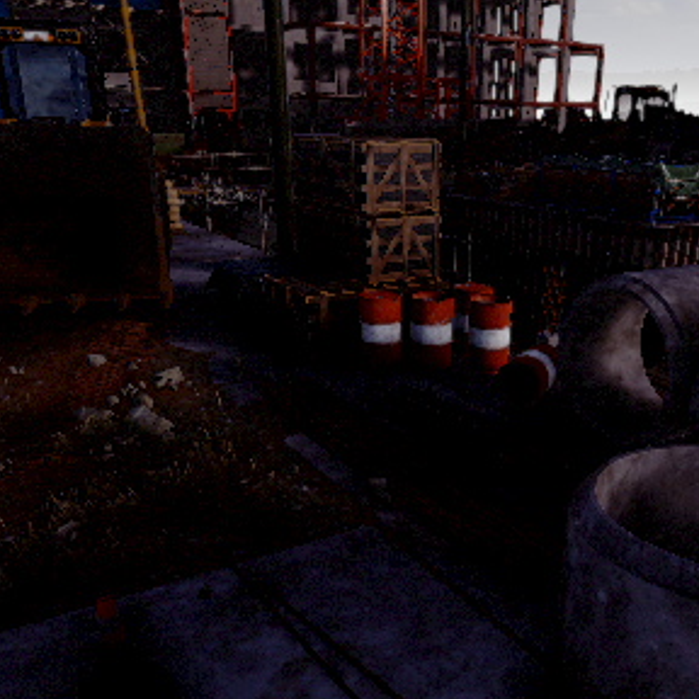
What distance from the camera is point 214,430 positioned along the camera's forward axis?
782 cm

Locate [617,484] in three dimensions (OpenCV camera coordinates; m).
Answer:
(1.59, 0.80, 4.36)

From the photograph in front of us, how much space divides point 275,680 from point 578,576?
192 centimetres

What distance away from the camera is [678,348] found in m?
6.79

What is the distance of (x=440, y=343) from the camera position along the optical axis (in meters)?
10.2

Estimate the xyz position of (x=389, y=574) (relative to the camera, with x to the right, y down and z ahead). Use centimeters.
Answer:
(31, 166, 548)

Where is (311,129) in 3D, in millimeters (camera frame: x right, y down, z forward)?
(-1752, -11617, 45575)

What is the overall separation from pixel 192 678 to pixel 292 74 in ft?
177

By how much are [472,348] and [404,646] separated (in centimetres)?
590

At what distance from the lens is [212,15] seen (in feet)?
168

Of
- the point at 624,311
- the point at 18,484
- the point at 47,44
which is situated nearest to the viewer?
the point at 18,484

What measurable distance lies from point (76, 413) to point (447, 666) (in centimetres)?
580

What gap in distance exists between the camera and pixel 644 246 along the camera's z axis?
24.0 meters

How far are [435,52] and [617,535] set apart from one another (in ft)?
197

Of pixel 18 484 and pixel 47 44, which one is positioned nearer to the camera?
pixel 18 484

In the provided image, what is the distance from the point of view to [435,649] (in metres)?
4.62

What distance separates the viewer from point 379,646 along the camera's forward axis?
4672mm

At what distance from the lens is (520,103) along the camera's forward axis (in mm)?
58648

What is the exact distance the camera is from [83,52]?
15387 mm

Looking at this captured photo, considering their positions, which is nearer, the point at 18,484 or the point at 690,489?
the point at 690,489

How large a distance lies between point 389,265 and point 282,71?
6.01 m

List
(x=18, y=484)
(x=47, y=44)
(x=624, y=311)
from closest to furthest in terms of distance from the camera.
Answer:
(x=18, y=484), (x=624, y=311), (x=47, y=44)
